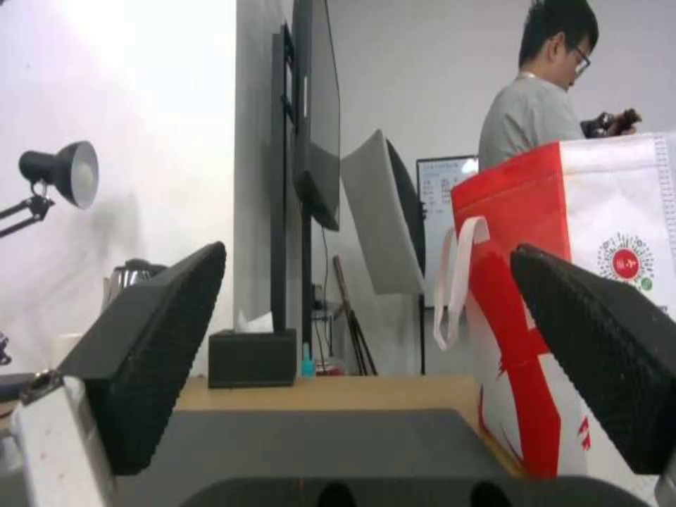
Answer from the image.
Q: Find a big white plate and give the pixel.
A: no big white plate in view
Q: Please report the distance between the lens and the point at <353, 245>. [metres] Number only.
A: 3.47
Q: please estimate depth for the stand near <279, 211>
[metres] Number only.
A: 1.06
